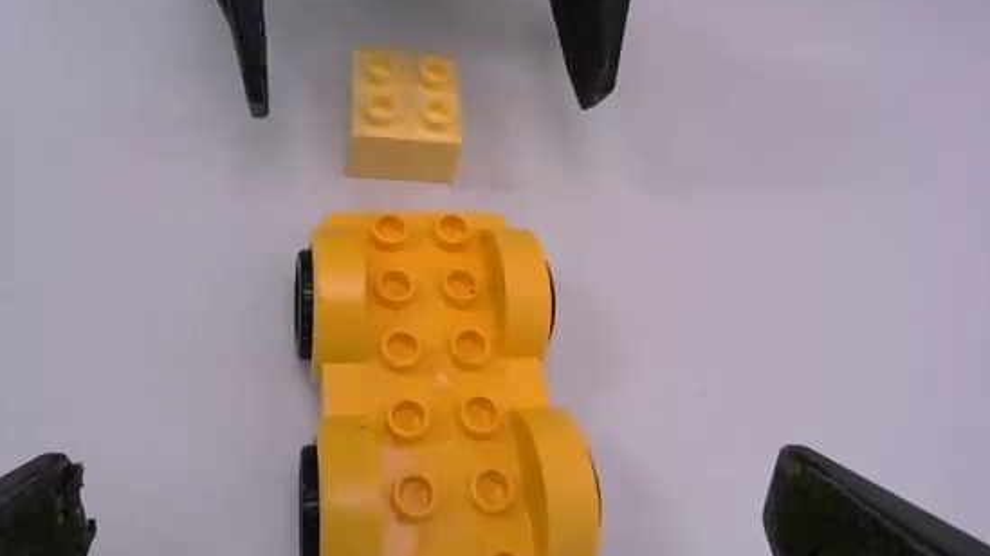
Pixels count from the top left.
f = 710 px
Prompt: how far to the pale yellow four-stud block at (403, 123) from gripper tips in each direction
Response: left by 1 cm; up by 1 cm; forward by 13 cm

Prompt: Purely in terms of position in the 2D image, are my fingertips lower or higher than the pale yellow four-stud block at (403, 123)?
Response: lower

